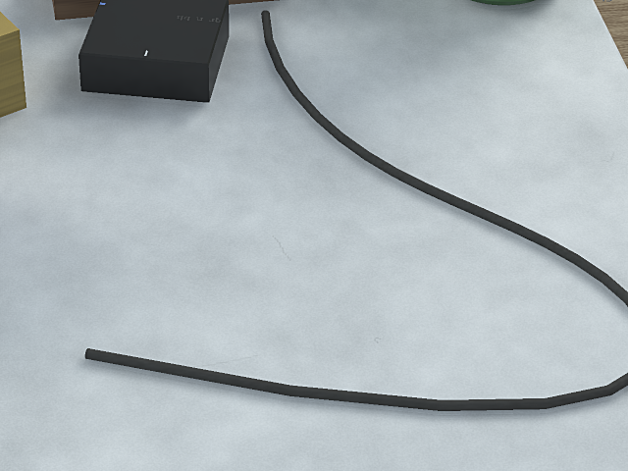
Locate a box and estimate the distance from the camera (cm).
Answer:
[155,48], 89.9 cm

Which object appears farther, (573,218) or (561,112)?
(561,112)

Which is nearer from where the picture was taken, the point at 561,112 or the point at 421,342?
the point at 421,342

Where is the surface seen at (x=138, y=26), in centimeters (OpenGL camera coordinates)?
(-8.2, 9.8, -91.3)

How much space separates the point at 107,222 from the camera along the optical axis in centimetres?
83.5

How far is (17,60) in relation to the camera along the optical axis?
88.0 centimetres

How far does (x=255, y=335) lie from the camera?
781 millimetres

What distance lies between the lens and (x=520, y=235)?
2.724 ft

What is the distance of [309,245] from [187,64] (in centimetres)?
11.9

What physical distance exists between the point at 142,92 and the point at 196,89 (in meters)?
0.026

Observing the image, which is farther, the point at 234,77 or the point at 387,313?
the point at 234,77

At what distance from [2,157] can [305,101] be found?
14.0 centimetres

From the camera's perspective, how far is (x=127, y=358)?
2.503ft

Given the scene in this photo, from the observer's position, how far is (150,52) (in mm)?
896

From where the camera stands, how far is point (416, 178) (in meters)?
0.856

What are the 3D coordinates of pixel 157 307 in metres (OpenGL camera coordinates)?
(-0.063, -0.029, -0.793)

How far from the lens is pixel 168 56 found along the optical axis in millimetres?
894
